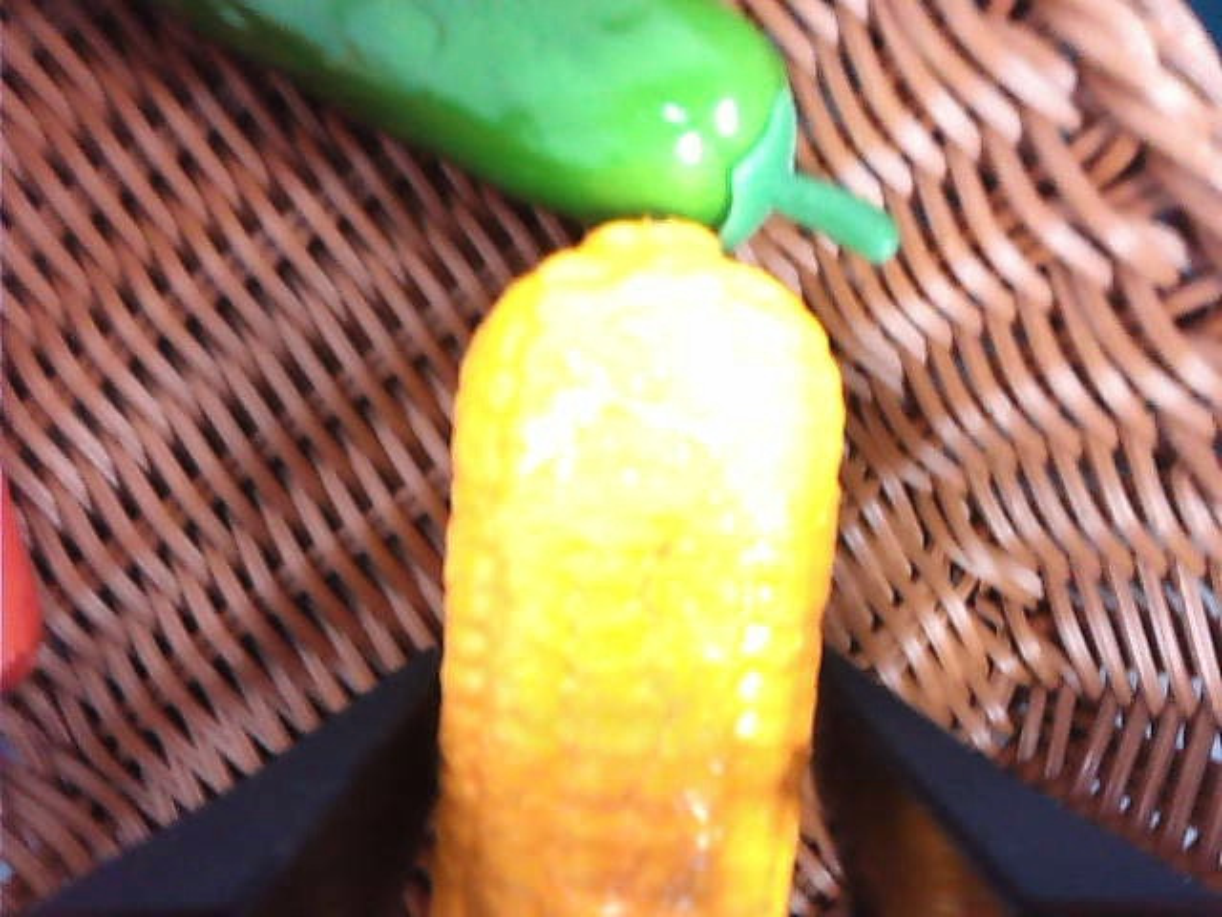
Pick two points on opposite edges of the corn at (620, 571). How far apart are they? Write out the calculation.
Real size ≈ 4.3 cm
Endpoints: (445, 562), (828, 582)
Size in the image = √((828 - 445)² + (582 - 562)²) = 384 px
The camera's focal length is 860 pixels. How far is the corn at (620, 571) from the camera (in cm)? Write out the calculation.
Distance = focal length × real size / size in the image = 860 × 4.3 / 384 = 9.6 cm
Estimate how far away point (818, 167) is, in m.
0.119
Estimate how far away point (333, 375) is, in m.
0.139
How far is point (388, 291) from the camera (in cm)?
13.9
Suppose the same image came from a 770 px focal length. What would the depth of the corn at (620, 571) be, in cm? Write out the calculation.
Distance = focal length × real size / size in the image = 770 × 4.3 / 384 = 8.6 cm
